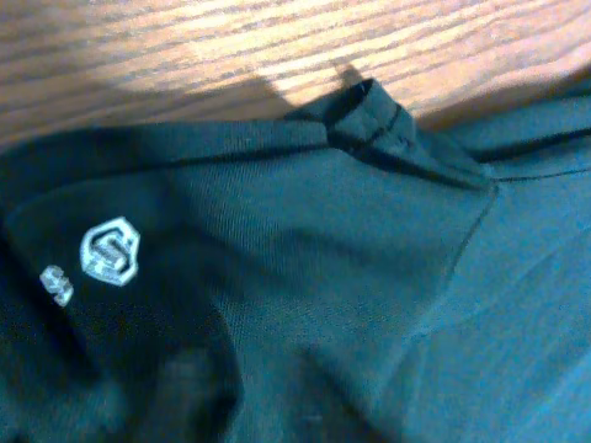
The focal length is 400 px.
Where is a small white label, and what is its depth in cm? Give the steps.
Pixel: (111, 240)
Endpoints: (107, 282), (111, 221)
Apparent size = sqrt((111 - 107)**2 + (282 - 221)**2) = 61 px
Real size ~ 1.7 cm
Depth = focal length * real size / apparent size = 400 * 1.7 / 61 = 11.1 cm
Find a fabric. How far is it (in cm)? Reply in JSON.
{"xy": [362, 288], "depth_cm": 14.0}
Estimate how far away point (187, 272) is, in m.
0.119
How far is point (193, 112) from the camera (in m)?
0.139
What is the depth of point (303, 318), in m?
0.131
